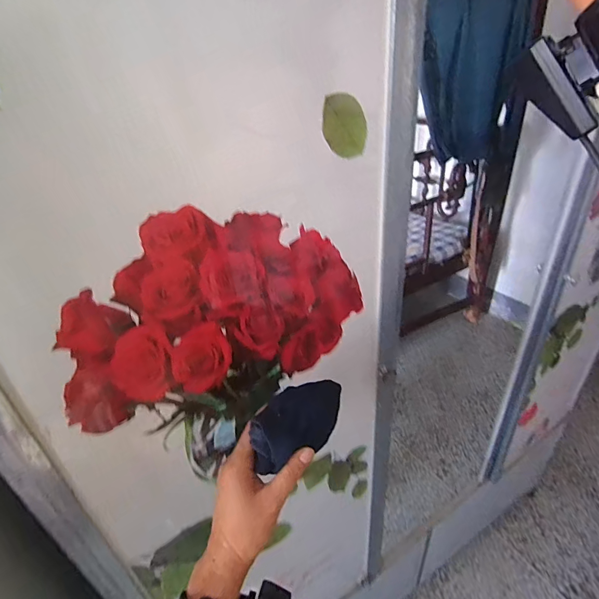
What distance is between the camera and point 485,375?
212.3 cm

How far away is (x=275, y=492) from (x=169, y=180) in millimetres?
381

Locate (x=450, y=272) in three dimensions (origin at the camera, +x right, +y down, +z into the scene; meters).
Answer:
(1.047, -0.190, 2.764)

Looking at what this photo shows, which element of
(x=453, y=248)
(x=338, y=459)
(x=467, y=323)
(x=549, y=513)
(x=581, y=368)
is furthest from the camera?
(x=467, y=323)

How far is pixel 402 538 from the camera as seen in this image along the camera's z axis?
1.449 meters

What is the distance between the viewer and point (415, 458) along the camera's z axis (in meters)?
1.789

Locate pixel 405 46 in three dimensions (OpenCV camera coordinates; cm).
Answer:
(9.3, -22.3, 35.0)

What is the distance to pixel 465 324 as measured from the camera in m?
2.516

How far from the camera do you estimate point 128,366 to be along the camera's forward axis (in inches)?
14.08

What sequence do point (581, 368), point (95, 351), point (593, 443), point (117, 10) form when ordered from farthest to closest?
point (593, 443) > point (581, 368) > point (117, 10) > point (95, 351)

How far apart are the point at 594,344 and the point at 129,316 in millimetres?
1235

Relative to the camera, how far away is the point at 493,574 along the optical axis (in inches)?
53.45

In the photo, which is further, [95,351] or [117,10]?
[117,10]

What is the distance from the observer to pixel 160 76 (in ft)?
1.443

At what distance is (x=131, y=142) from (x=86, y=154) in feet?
0.197

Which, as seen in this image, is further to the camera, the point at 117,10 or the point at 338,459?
the point at 338,459

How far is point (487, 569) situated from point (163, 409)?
4.904 feet

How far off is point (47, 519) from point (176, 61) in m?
0.503

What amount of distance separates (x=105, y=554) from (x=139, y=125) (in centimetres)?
49.5

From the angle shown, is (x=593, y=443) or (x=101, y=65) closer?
(x=101, y=65)

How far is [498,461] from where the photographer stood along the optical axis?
3.484 feet

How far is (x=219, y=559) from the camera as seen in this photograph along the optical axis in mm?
346

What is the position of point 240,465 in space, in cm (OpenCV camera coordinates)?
(-5.4, 15.3, 36.6)
